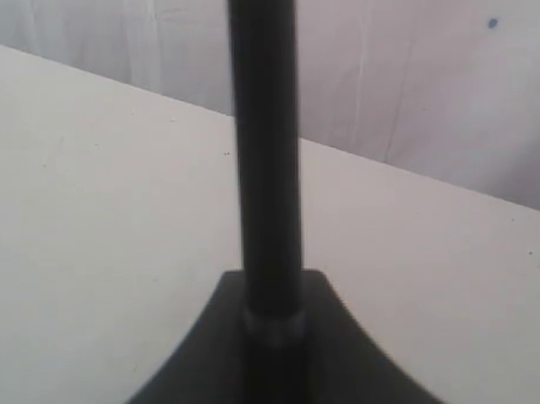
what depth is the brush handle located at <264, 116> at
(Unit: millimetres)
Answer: Somewhere near 84 millimetres.
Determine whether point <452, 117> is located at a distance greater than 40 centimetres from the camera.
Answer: yes
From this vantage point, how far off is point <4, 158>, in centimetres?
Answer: The depth is 59.9 centimetres.
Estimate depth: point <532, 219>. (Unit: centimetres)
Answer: About 56.6 centimetres from the camera.
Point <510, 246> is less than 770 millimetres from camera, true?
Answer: yes
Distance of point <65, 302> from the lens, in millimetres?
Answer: About 442 millimetres from the camera.
